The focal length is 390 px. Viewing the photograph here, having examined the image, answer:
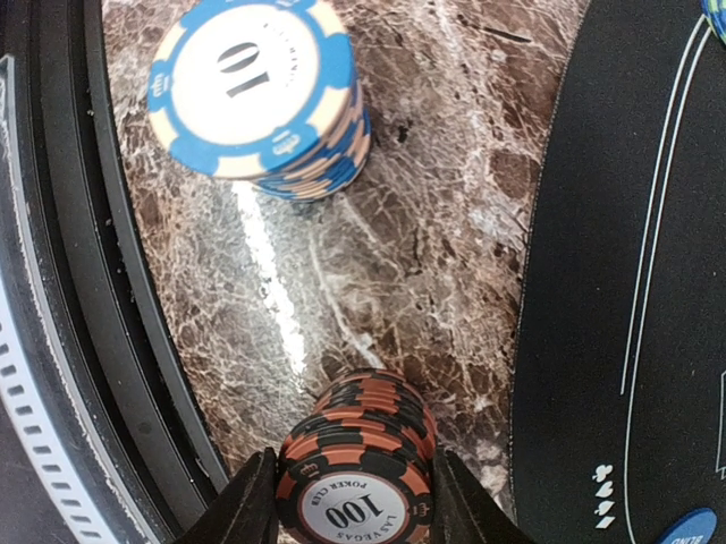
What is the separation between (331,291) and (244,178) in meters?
0.063

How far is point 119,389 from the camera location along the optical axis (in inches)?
5.19

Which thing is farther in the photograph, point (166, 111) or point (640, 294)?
point (640, 294)

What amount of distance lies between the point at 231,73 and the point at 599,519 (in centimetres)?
20.2

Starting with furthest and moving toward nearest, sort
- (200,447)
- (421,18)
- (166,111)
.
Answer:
(200,447) > (421,18) > (166,111)

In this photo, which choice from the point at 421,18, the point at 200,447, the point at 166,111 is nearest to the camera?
the point at 166,111

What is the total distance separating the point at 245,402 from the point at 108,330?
0.203 ft

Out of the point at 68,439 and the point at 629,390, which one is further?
the point at 68,439

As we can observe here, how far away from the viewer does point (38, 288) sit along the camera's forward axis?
0.129 m

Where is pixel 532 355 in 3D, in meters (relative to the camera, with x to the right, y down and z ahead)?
(0.059, 0.027, 0.117)

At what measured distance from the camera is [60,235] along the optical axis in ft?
0.421

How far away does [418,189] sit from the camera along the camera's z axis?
11.6 centimetres

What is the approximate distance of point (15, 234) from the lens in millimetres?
126

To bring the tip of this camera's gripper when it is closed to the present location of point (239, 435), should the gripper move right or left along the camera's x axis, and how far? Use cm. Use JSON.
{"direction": "left", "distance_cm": 4.2}

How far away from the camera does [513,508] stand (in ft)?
0.412

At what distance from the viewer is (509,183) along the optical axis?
0.113 metres

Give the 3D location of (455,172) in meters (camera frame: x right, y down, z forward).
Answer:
(0.032, -0.031, 0.115)

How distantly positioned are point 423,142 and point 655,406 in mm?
135

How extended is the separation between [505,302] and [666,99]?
102 millimetres

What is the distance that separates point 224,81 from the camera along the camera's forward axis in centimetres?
6.0

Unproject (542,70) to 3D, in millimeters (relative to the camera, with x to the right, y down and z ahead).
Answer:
(64, -68, 108)

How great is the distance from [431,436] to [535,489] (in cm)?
6.7

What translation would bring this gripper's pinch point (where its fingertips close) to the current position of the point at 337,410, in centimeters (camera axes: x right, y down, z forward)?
(-0.4, -1.8, -0.1)

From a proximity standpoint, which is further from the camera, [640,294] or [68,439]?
[68,439]

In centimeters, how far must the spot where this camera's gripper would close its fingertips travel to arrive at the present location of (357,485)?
1.5

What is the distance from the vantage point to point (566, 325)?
115 millimetres

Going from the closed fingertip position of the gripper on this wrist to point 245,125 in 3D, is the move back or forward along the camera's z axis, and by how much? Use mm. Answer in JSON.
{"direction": "back", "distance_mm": 32}
